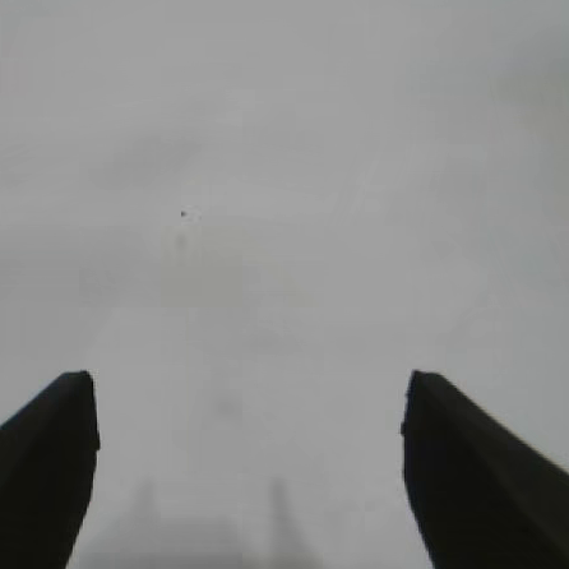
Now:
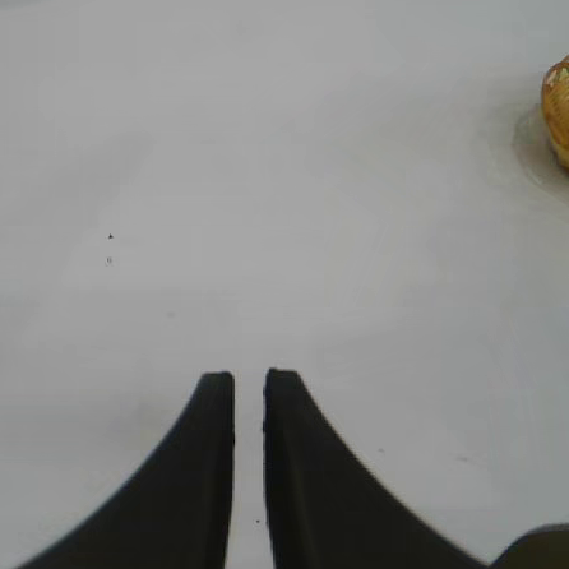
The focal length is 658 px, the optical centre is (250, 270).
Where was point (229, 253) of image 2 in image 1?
[310, 237]
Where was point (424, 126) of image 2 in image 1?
[534, 85]
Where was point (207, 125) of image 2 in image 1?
[290, 81]
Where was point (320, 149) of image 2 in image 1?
[414, 113]
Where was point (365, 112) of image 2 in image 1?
[468, 66]
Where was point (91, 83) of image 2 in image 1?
[166, 28]
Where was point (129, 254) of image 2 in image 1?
[208, 235]
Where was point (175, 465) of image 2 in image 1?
on the gripper
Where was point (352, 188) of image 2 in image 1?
[448, 162]
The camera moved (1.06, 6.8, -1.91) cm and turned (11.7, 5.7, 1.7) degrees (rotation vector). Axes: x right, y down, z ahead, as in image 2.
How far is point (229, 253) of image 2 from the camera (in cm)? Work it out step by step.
Match in image 1: (310, 237)
Lens distortion: small
Corrected for the turn = (310, 237) rotated by (-11.7, -5.7, -1.7) degrees = (245, 371)
Shift in y = 371 − 253 = 118 px
Pixels from centre = 371 − 270 = 101 px
Depth = (focal length × move down − pixels from centre × move ahead) ÷ shift = (658 × 6.8 − 101 × (-1.91)) ÷ 118 = (4474.4 − (-192.91)) ÷ 118 = 4667.31 ÷ 118 = 39.6 cm
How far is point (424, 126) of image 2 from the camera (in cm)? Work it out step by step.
Match in image 1: (534, 85)
Lens distortion: small
Corrected for the turn = (534, 85) rotated by (-11.7, -5.7, -1.7) degrees = (448, 221)
Shift in y = 221 − 126 = 95 px
Pixels from centre = 221 − 270 = -49 px
Depth = (focal length × move down − pixels from centre × move ahead) ÷ shift = (658 × 6.8 − (-49) × (-1.91)) ÷ 95 = (4474.4 − 93.59) ÷ 95 = 4380.81 ÷ 95 = 46.1 cm
